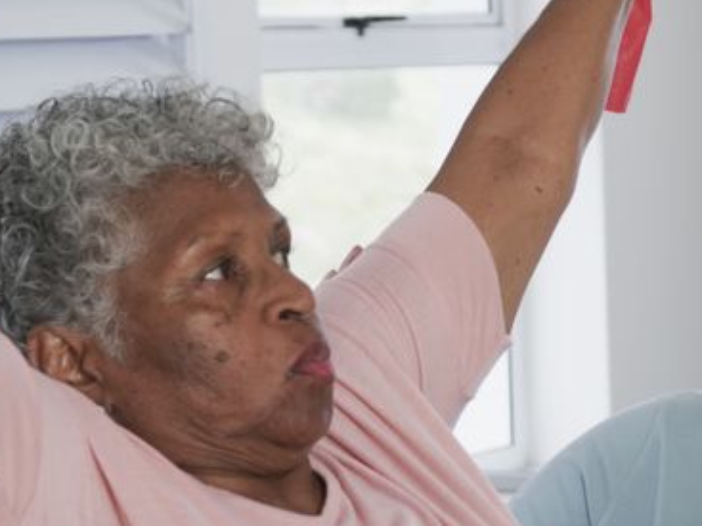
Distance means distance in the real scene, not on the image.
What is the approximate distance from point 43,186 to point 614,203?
2.25 metres

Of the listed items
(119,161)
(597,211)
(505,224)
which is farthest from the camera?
(597,211)

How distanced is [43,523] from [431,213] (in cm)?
59

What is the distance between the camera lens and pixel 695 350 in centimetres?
404

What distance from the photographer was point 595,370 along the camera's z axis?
383cm

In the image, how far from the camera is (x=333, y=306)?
1.94 meters

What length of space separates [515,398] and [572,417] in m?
0.12

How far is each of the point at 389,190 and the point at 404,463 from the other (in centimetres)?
187

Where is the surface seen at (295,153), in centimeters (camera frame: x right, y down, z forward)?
(-9, -17, 352)

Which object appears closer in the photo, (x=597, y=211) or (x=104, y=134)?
(x=104, y=134)

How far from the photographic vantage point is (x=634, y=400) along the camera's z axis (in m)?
3.88

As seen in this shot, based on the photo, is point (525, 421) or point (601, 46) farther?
point (525, 421)

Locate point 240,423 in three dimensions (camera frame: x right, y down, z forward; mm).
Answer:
(-82, 120, 1685)

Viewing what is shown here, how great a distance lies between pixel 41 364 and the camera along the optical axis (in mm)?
1692

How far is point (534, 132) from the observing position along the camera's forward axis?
205 centimetres

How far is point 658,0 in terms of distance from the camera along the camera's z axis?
12.7 feet

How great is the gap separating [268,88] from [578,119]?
4.78 feet

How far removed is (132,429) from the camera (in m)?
1.71

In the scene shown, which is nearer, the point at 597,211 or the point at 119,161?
the point at 119,161

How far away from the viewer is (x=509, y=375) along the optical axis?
12.9 feet

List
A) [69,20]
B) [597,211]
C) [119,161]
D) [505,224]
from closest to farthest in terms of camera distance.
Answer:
[119,161] → [505,224] → [69,20] → [597,211]

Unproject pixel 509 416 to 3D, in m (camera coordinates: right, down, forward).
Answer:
(0.28, 0.27, 3.95)

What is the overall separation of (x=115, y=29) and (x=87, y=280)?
0.89 metres
